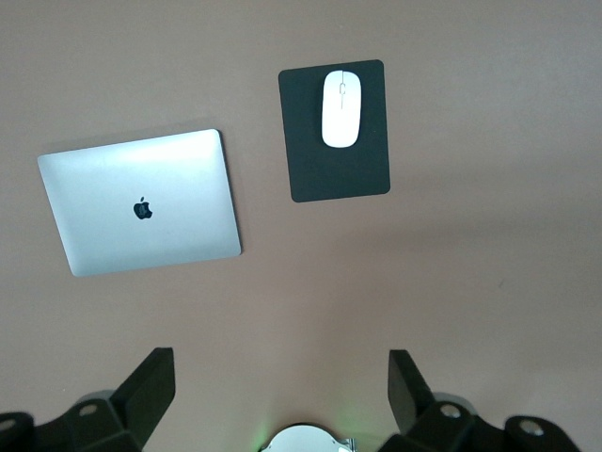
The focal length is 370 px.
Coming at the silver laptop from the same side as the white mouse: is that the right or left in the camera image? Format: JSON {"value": "right"}
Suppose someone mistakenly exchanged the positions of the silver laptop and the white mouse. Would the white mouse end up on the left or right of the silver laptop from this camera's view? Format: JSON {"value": "left"}
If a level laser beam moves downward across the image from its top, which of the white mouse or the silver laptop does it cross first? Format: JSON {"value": "the white mouse"}
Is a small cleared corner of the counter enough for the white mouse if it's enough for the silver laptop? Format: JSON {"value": "yes"}
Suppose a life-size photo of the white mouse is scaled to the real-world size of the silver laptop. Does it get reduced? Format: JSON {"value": "no"}
